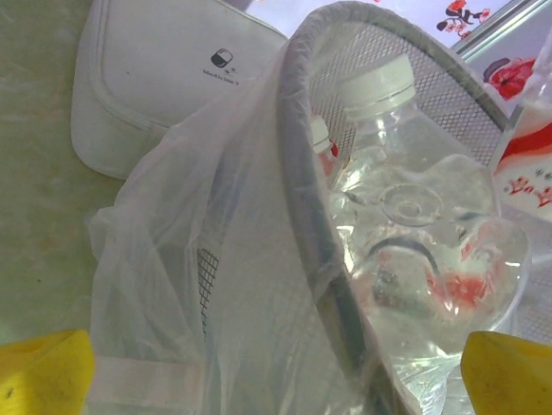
**I need the actual distance from the white-capped bottle seen at (386, 105) to pixel (86, 123), not the on-screen one. (Unit: cm) Tell me briefly.**
Estimated: 26.7 cm.

**When you look at this photo, can you tell me which of the two, pixel (15, 238) or the white-capped bottle seen at (386, 105), is positioned farther away from the camera that took it? Tell me briefly.**
Pixel (15, 238).

**Okay, pixel (52, 61) versus pixel (43, 374): which one's closer to the camera? Tell me briefly.**
Pixel (43, 374) is nearer the lens.

**Find the difference in distance from the camera, pixel (550, 134) versus pixel (469, 348). (Unit: cm) Tell me briefly.**
9.1 cm, approximately.

**Pixel (86, 123) or pixel (281, 264), farther from camera? Tell me briefly.**
That would be pixel (86, 123).

**Now find how far pixel (43, 374) is from pixel (469, 348). (Unit: cm) Tell me briefly.**
Straight line: 9.7 cm.

